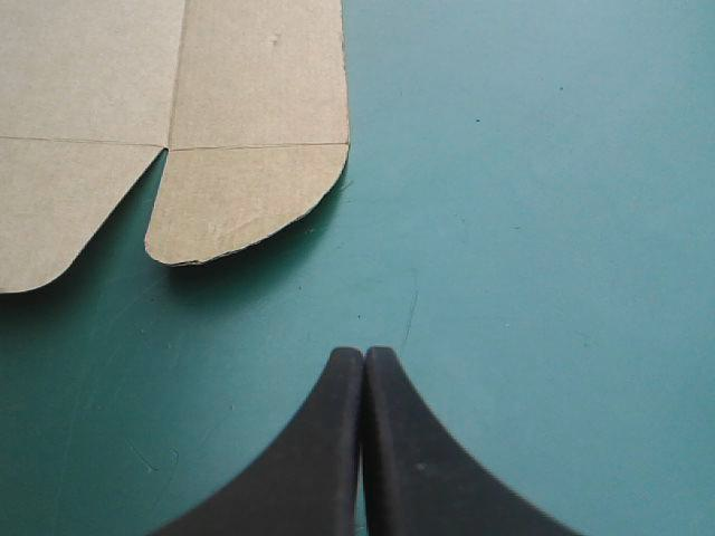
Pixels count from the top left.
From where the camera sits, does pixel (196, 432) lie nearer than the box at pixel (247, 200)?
yes
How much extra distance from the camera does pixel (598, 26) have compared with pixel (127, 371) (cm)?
roughly 10.5 cm
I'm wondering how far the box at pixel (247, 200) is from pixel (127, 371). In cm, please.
roughly 9.5 cm
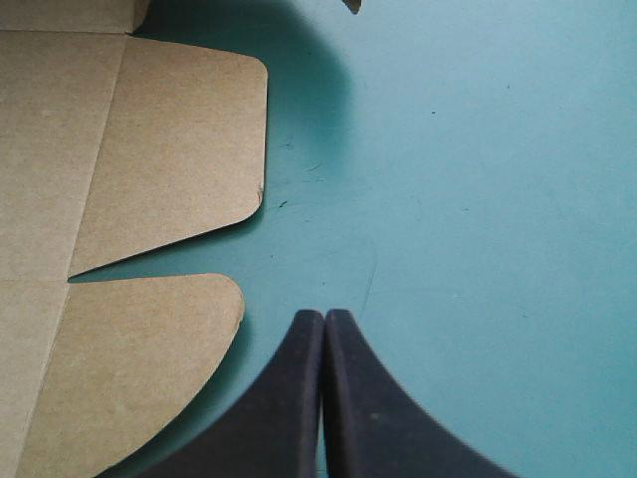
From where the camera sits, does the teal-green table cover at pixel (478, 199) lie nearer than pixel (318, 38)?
yes
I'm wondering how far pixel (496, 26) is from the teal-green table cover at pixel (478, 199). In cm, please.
roughly 14.6 cm
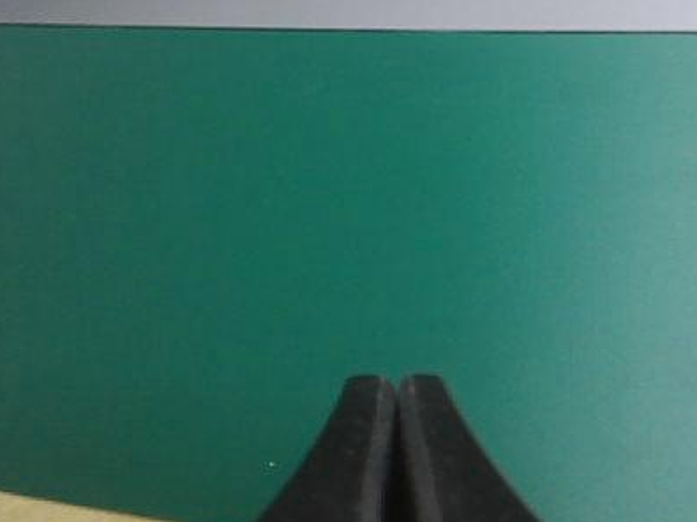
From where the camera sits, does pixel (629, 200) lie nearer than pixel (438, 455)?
no
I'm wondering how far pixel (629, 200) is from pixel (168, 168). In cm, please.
roughly 31.0 cm
